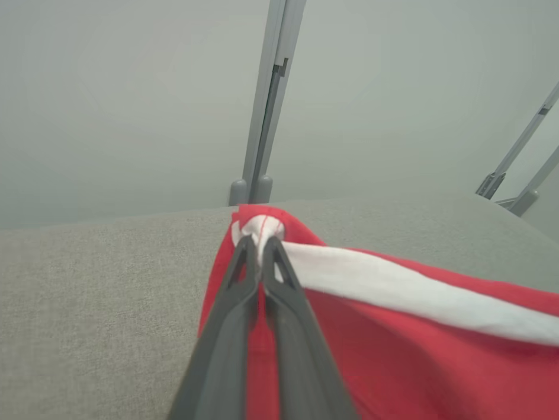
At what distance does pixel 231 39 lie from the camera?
500 millimetres

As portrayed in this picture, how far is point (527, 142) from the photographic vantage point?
107.3cm

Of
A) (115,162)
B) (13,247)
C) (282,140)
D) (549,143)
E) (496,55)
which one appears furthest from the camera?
(549,143)

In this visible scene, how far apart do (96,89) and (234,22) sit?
0.820ft

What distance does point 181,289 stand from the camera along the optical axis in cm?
25.5

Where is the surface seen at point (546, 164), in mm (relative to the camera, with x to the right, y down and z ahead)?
(913, -155, 999)

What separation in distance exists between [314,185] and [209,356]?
77.0 centimetres

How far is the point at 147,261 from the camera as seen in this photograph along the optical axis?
0.277m

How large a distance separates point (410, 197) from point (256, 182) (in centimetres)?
35.5

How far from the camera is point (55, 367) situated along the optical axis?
0.182 meters

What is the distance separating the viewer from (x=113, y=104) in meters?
0.479

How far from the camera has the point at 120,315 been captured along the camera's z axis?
0.730 ft

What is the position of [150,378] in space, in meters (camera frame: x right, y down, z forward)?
(-0.088, 0.116, 0.189)

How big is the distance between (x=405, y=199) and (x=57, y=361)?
1.676 ft

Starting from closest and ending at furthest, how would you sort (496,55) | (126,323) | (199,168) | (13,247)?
(126,323) < (13,247) < (199,168) < (496,55)

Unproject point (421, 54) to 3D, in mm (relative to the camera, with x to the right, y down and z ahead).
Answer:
(326, -357, 683)

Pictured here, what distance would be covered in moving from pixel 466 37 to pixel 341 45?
13.66 inches

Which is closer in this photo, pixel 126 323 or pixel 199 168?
pixel 126 323

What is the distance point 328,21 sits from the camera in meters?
0.557

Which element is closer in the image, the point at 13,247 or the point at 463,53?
the point at 13,247

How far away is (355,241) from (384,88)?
490mm

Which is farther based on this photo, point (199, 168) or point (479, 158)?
point (479, 158)

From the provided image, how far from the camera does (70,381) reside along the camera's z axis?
0.579 ft
